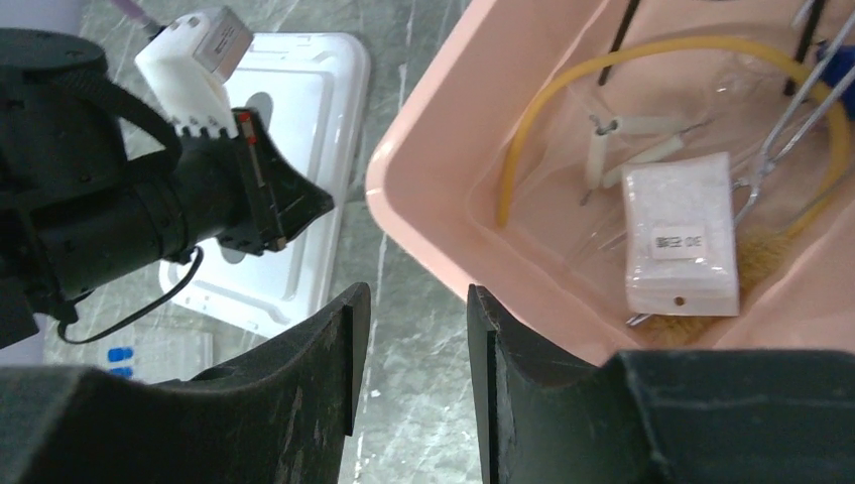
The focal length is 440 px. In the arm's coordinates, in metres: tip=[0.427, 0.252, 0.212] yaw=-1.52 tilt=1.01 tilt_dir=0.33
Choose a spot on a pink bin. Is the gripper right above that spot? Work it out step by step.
Pink bin: pixel (520, 39)
Spot straight below the gripper: (533, 284)
Error right in the image ≈ 0.017 m, after correcting for the viewing angle (in raw pixels, the point is left of the landing spot)
Error up in the image ≈ 0.133 m
Image right, in the arm's axes = (cos(yaw), sin(yaw)) = (cos(-1.52), sin(-1.52)) = (0.051, -0.999)
Image up, in the arm's axes = (-sin(yaw), cos(yaw)) = (0.999, 0.051)
Move = error right · image right + error up · image up = 0.017 · (0.051, -0.999) + 0.133 · (0.999, 0.051) = (0.134, -0.010) m
Target = tip + move = (0.427, 0.252) + (0.134, -0.010) = (0.561, 0.242) m
Length of the move = √(0.134² + (-0.010)²) = 0.134 m
Lined up (within 0.02 m)? 0.134 ≥ 0.02, so no
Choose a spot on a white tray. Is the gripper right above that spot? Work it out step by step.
White tray: pixel (262, 292)
Spot straight below the gripper: (533, 284)
Error right in the image ≈ -0.269 m
Error up in the image ≈ -0.011 m
Image right, in the arm's axes = (cos(yaw), sin(yaw)) = (cos(-1.52), sin(-1.52)) = (0.051, -0.999)
Image up, in the arm's axes = (-sin(yaw), cos(yaw)) = (0.999, 0.051)
Move = error right · image right + error up · image up = -0.269 · (0.051, -0.999) + (-0.011) · (0.999, 0.051) = (-0.025, 0.268) m
Target = tip + move = (0.427, 0.252) + (-0.025, 0.268) = (0.402, 0.520) m
Length of the move = √((-0.025)² + 0.268²) = 0.269 m
Lined up (within 0.02 m)? 0.269 ≥ 0.02, so no
